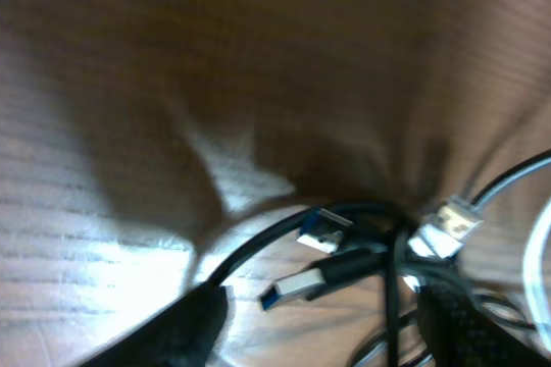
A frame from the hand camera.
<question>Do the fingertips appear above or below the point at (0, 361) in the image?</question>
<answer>above</answer>
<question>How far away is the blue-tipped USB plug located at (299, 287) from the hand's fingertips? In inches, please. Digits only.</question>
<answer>0.3</answer>
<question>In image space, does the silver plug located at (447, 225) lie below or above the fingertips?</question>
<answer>above</answer>
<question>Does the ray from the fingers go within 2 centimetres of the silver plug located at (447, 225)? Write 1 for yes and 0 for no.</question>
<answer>0</answer>
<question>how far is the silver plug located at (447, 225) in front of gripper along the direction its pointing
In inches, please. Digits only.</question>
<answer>0.7</answer>
